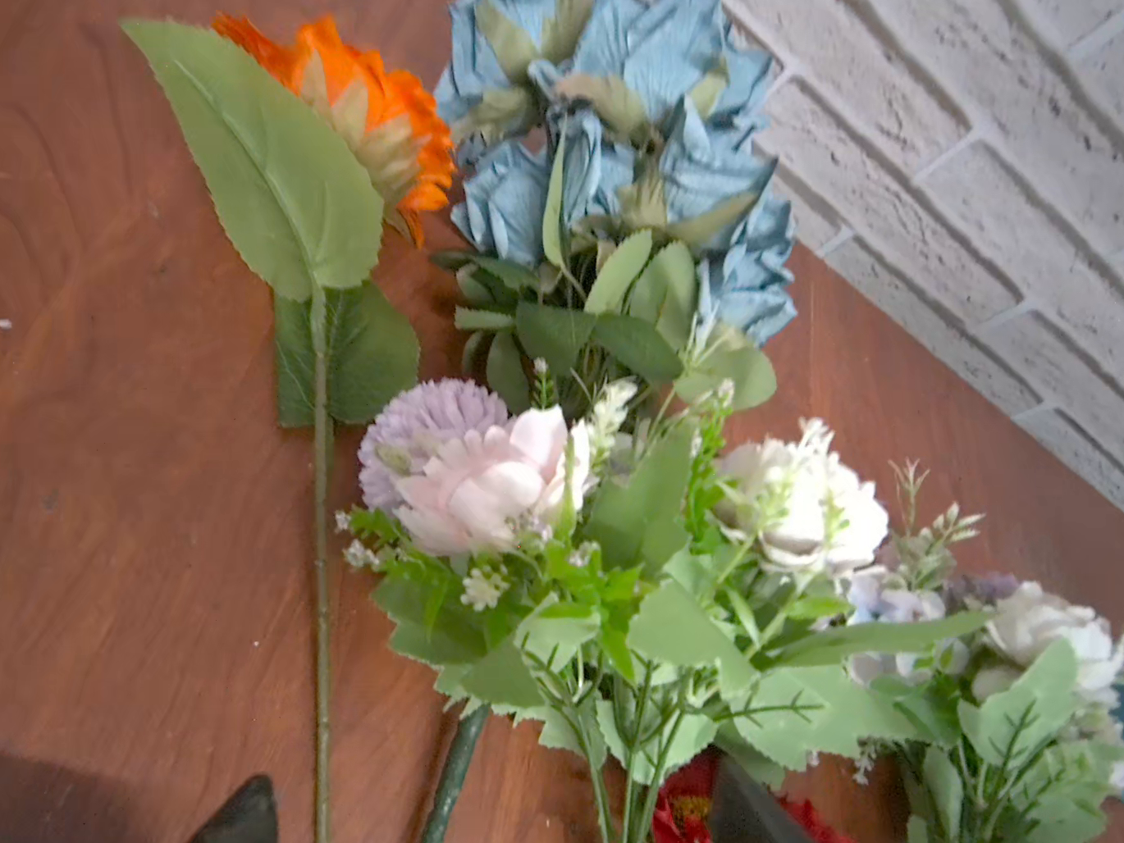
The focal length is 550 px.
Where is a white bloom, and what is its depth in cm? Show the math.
Location: (486, 491)
Edges: (400, 522), (590, 455)
Size in the image = √((590 - 400)² + (522 - 455)²) = 201 px
Actual size ≈ 6.0 cm
Depth = focal length × actual size / size in the image = 550 × 6.0 / 201 = 16.4 cm
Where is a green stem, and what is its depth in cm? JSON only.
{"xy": [459, 758], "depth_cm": 19.9}
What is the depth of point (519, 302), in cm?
23.2
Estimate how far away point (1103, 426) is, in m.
0.571
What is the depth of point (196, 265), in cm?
22.2
